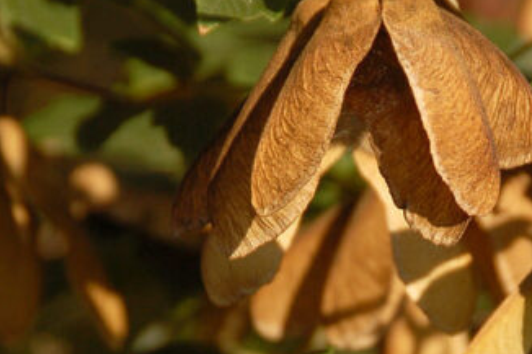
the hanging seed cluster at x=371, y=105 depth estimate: 0.275 meters
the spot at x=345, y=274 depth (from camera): 0.354 meters
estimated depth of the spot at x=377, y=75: 0.274 meters
